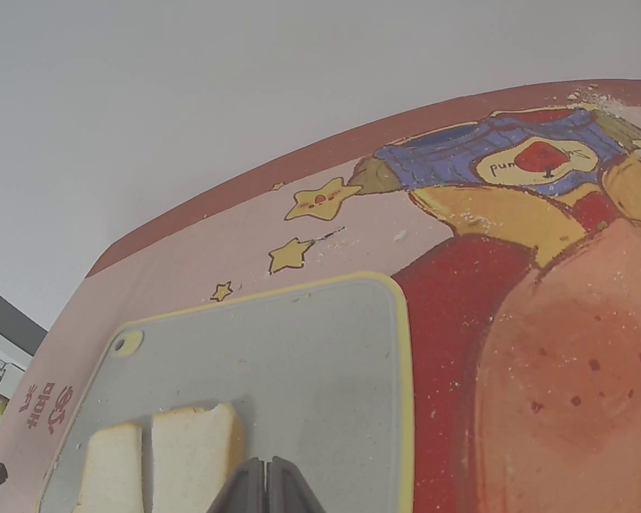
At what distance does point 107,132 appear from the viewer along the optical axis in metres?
0.364

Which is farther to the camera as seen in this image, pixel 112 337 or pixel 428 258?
pixel 112 337

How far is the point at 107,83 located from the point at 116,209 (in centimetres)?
23.1

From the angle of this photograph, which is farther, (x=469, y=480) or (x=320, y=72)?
(x=320, y=72)

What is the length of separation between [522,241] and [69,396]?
37.9 centimetres

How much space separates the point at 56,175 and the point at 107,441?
544 mm

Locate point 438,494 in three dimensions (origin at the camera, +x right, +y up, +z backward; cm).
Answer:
(4.3, -7.6, -7.4)

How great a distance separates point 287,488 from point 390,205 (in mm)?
184

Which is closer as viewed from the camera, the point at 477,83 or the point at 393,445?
the point at 393,445

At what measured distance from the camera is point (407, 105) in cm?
33.4

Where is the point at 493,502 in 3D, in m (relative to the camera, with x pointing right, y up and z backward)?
(0.061, -0.074, -0.066)

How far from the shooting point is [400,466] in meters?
0.083

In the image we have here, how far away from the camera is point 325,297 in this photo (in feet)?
0.524

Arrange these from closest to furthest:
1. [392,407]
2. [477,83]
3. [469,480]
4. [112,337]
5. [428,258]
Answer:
[469,480]
[392,407]
[428,258]
[112,337]
[477,83]

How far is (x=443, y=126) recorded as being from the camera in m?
0.275

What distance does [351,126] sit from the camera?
35.8 cm

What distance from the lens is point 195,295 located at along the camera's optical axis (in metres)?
0.221

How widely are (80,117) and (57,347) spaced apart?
0.358 meters

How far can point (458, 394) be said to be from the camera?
0.324ft

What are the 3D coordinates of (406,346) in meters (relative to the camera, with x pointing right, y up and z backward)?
(0.038, -0.037, -0.119)

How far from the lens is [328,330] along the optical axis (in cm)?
14.1

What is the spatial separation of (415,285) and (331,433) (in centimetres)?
8.4

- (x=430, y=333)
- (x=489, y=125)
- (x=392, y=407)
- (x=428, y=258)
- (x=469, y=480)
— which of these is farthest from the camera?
(x=489, y=125)
